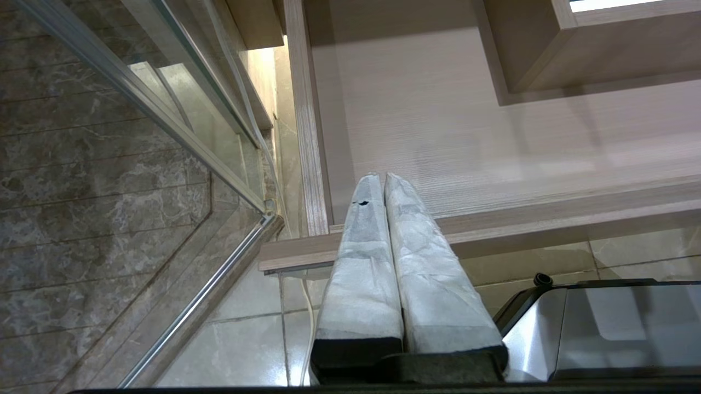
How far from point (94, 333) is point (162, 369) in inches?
5.24

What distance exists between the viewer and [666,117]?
455 millimetres

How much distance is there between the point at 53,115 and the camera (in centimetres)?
72.5

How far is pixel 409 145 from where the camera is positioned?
44.8cm

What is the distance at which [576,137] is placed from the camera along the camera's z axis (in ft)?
1.477

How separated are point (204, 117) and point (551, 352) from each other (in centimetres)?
48.9

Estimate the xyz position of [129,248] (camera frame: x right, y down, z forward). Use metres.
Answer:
(-0.398, 0.079, 0.646)

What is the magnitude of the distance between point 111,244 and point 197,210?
161 mm

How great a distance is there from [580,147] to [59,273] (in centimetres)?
85.4

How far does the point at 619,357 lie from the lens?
39.8 centimetres

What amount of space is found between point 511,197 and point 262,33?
416 millimetres

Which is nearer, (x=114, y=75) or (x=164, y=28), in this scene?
(x=114, y=75)

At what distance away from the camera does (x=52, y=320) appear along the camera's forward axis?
0.618 meters

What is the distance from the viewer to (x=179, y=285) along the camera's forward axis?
0.625 meters

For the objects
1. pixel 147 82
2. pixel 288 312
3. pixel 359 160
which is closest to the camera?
pixel 147 82

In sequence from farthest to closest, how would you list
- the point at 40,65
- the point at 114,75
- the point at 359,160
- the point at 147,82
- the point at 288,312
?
the point at 40,65
the point at 288,312
the point at 359,160
the point at 147,82
the point at 114,75

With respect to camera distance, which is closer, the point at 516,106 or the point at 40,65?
the point at 516,106

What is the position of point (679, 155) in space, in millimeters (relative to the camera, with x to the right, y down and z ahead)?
(414, -62, 443)

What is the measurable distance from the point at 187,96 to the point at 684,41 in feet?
1.852

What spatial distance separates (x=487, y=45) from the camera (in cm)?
48.0

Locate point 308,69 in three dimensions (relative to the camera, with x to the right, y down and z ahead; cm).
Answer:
(-3.8, -12.6, 33.3)

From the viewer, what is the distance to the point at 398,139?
1.476 feet

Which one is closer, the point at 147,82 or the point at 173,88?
the point at 147,82
